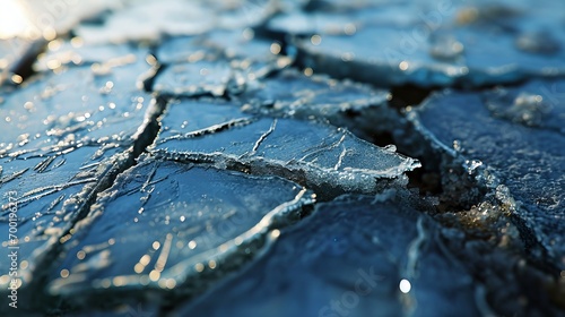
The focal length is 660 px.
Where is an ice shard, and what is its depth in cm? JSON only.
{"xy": [277, 147], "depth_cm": 30.9}
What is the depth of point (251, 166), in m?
0.30
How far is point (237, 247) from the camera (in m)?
0.25
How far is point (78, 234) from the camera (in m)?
0.26
